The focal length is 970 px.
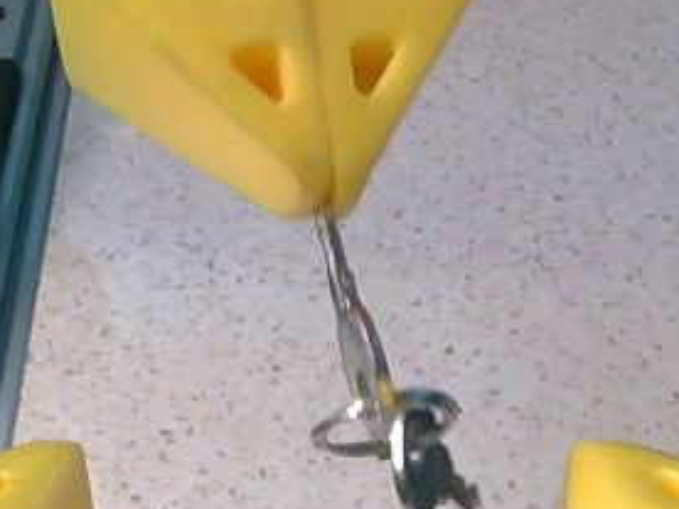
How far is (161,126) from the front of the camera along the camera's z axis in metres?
0.106

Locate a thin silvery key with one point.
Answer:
(350,293)

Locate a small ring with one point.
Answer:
[382,416]

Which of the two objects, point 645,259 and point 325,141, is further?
point 645,259

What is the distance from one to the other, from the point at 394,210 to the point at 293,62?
1.233 ft

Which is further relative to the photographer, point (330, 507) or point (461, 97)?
point (461, 97)

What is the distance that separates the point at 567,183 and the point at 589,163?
0.017 m

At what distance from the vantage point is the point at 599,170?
466 millimetres

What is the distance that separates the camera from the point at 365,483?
389 millimetres

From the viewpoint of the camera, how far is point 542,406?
39.8 centimetres

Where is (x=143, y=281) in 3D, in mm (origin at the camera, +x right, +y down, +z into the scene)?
(-94, 12, 465)

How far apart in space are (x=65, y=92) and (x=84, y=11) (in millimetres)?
493

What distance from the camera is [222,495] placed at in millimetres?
395

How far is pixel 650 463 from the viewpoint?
8.8 cm

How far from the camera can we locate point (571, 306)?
0.424 metres

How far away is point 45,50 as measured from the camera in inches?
23.16

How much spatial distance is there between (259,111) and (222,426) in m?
0.332

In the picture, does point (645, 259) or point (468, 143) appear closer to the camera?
point (645, 259)

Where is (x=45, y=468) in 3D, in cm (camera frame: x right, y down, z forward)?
(-2.6, 1.9, 8.6)
